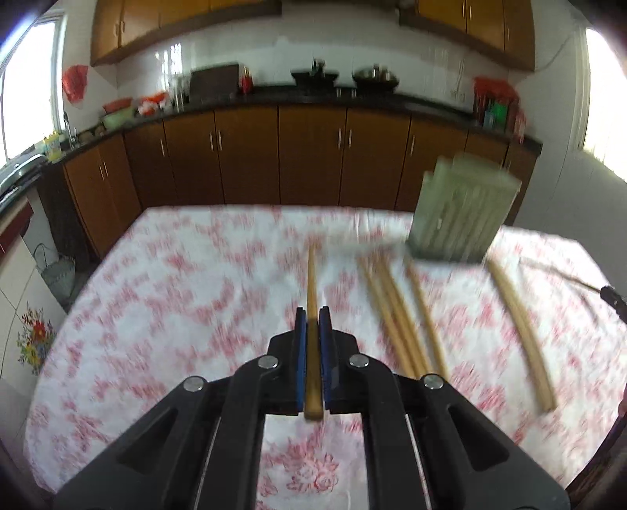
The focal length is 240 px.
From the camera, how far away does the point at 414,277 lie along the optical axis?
0.285 metres

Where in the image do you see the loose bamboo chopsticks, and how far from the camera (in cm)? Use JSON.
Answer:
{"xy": [399, 314], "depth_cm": 23.9}

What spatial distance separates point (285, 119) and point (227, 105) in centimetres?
35.1

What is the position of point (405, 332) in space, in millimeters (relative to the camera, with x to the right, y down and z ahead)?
(94, 76, 222)

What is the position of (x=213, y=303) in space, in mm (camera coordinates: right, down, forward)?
(-107, 51, 243)

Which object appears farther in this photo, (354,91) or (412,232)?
(354,91)

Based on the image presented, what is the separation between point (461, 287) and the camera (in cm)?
27.4

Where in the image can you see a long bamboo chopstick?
[312,283]

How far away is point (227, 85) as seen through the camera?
139.1cm

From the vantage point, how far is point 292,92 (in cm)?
135.1

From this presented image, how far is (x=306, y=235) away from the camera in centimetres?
34.5

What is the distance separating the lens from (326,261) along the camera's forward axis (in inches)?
11.93

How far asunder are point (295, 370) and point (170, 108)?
82.70 inches

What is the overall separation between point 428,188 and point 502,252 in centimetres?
22.9

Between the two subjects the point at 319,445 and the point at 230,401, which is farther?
the point at 319,445

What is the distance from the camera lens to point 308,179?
55.42 inches

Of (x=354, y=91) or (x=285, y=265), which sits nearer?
(x=285, y=265)

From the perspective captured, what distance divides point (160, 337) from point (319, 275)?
0.192 metres

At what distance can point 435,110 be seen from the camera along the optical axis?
1.446m

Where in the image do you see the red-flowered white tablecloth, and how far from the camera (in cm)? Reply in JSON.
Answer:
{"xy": [156, 314], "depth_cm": 22.3}
